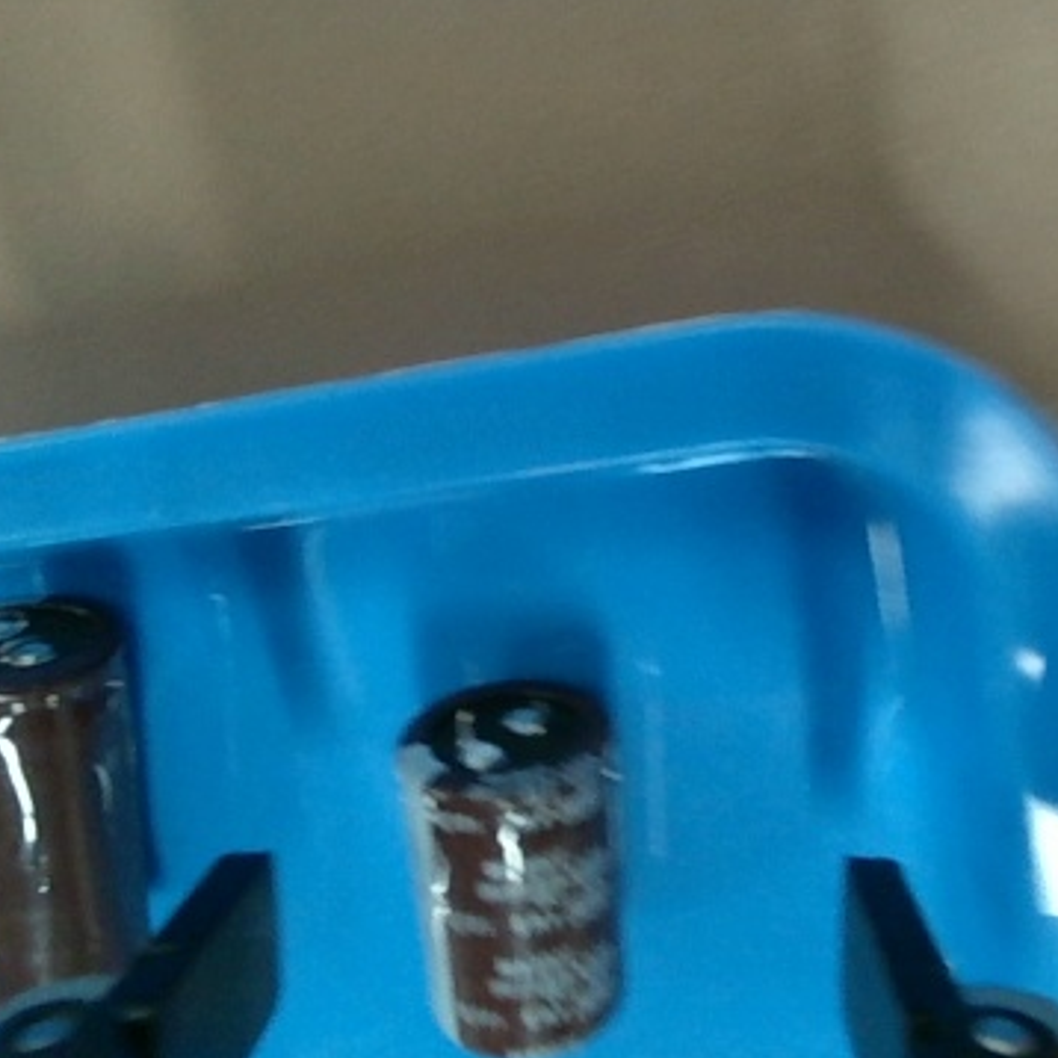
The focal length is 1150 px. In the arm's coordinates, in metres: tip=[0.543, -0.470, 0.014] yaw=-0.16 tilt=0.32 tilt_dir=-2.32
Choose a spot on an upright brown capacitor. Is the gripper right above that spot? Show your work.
Upright brown capacitor: pixel (515, 870)
Where the gripper would land: (558, 936)
Offset right in the image ~ -0.004 m
Offset up in the image ~ 0.014 m
Image right, in the arm's axes = (cos(yaw), sin(yaw)) = (cos(-0.16), sin(-0.16)) = (0.987, -0.159)
Image up, in the arm's axes = (-sin(yaw), cos(yaw)) = (0.159, 0.987)
Move = offset right * image right + offset up * image up = -0.004 * (0.987, -0.159) + 0.014 * (0.159, 0.987) = (-0.002, 0.014) m
Goal = tip + move = (0.543, -0.470) + (-0.002, 0.014) = (0.541, -0.456) m
Length of the move = sqrt((-0.002)**2 + 0.014**2) = 0.014 m
Lined up (within 0.02 m)? 0.014 < 0.02, so yes
